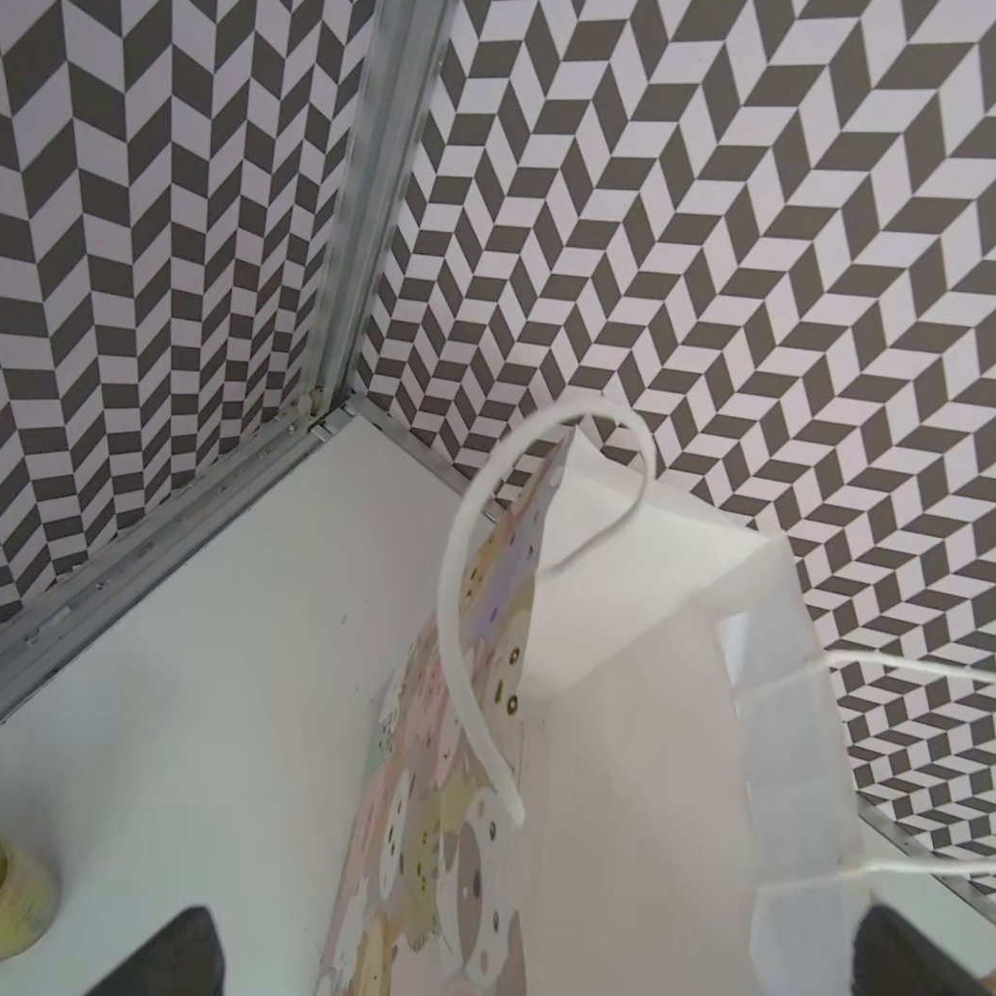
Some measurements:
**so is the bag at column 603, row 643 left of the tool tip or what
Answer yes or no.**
no

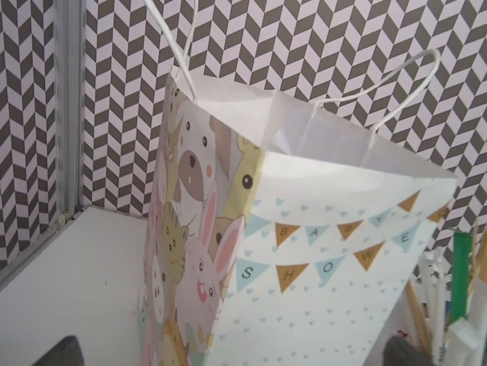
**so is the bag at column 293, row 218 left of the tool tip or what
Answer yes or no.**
no

